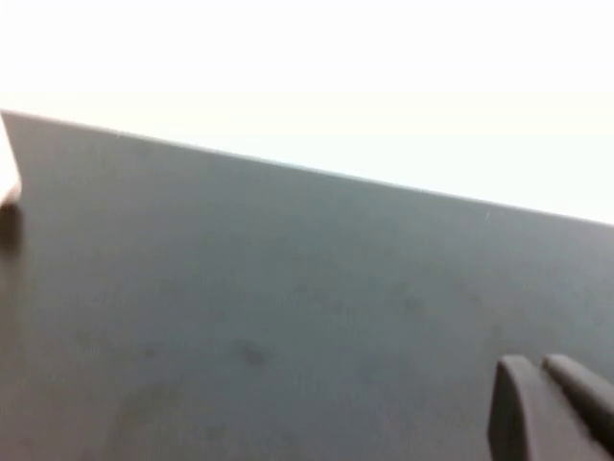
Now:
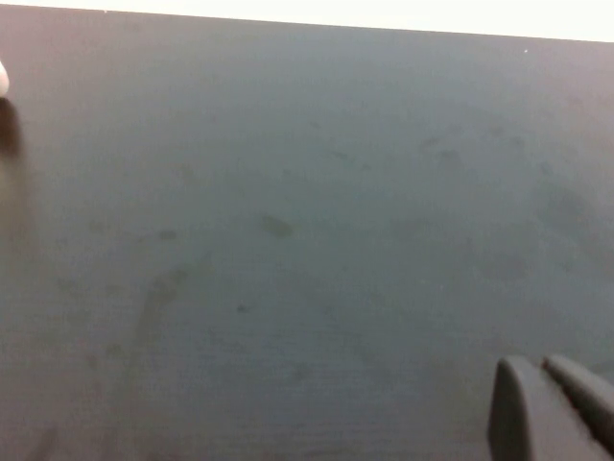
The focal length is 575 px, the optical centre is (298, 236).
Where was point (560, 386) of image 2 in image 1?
on the gripper
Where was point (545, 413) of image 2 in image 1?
on the gripper
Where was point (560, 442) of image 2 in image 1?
on the gripper
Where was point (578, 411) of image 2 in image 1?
on the gripper
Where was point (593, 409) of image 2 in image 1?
on the gripper
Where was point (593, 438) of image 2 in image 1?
on the gripper
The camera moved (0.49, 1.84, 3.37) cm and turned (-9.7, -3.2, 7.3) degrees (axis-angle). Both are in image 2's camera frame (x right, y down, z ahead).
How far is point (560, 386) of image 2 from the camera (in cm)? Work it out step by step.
Same point in image 1: it moves with the camera, so can't triangulate
Depth ≈ 9.9 cm
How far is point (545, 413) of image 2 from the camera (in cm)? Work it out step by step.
Same point in image 1: it moves with the camera, so can't triangulate
Depth ≈ 9.0 cm
